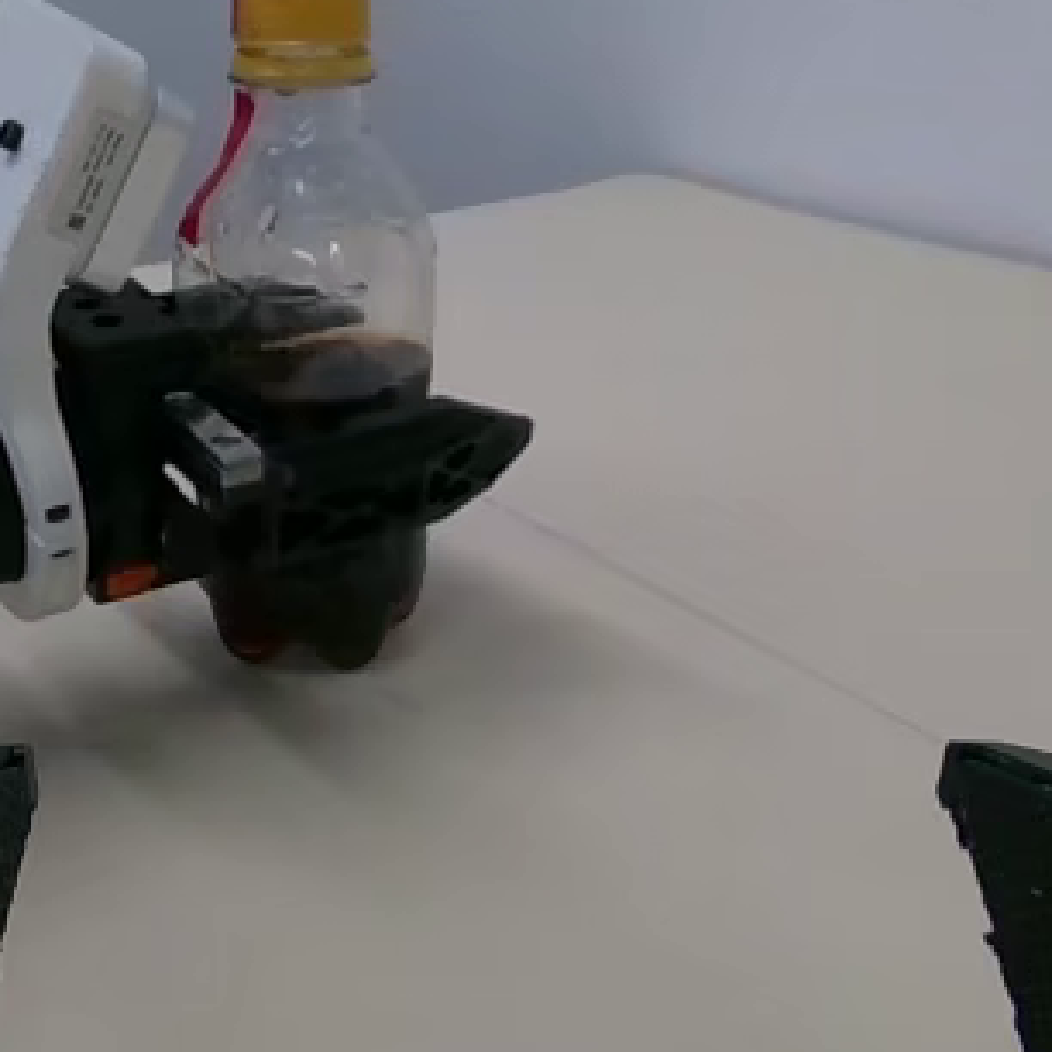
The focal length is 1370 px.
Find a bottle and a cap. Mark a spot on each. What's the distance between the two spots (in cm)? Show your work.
Bottle: pixel (307, 235), depth: about 30.6 cm
Cap: pixel (297, 22), depth: about 30.0 cm
Gap across the image: about 4.5 cm
Depth gap = 30.6 - 30.0 = 0.6 cm
Straight-line distance = sqrt(gap across the image^2 + depth gap^2) = sqrt(4.5^2 + 0.6^2) = 4.5 cm
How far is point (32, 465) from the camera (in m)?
0.271
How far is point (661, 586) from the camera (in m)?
0.383
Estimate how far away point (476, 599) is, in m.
0.378
